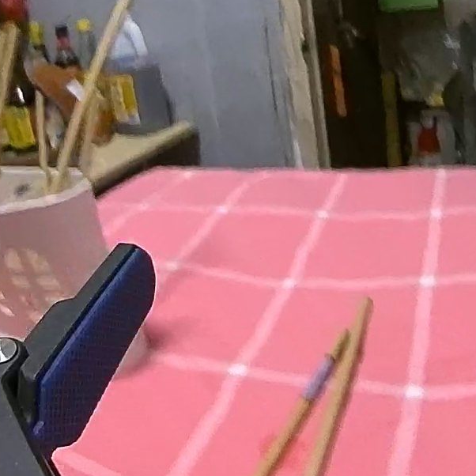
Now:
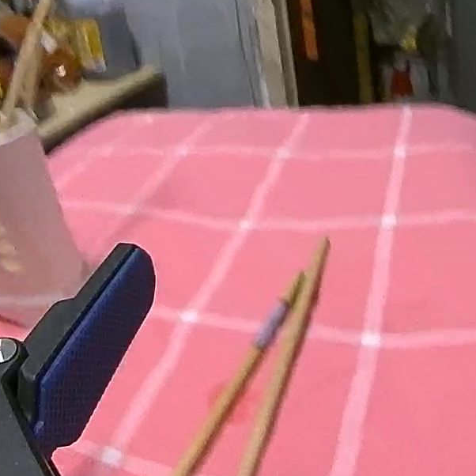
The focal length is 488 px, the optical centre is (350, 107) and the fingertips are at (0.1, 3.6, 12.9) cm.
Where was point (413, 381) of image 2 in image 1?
[454, 429]
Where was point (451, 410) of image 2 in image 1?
out of view
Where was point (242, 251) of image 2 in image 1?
[286, 308]
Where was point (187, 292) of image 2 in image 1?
[234, 346]
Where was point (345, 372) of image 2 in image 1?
[390, 422]
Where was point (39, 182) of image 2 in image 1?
[92, 242]
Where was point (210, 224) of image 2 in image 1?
[254, 281]
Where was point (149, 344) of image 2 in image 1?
[199, 395]
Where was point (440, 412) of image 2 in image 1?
out of view
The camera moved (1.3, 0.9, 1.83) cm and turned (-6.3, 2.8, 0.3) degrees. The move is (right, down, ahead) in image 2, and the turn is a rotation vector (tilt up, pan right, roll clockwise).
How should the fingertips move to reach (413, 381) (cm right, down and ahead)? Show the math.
In image 1: (454, 429)
Lens distortion: too large to triangulate
Estimated depth ≈ 20.7 cm
Right of the camera ≈ 3.0 cm
Down from the camera ≈ 13.2 cm
From the fingertips = (right, down, depth) − fingertips = (3.0, 13.2, 20.7) − (0.1, 3.6, 12.9) = (2.9, 9.6, 7.8) cm
Between the fingers? no
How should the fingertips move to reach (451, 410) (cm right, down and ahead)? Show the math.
In image 1: out of view, so can't triangulate
Estimated depth ≈ 18.5 cm
Right of the camera ≈ 4.5 cm
Down from the camera ≈ 13.6 cm
From the fingertips = (right, down, depth) − fingertips = (4.5, 13.6, 18.5) − (0.1, 3.6, 12.9) = (4.4, 10.0, 5.6) cm
Between the fingers? no
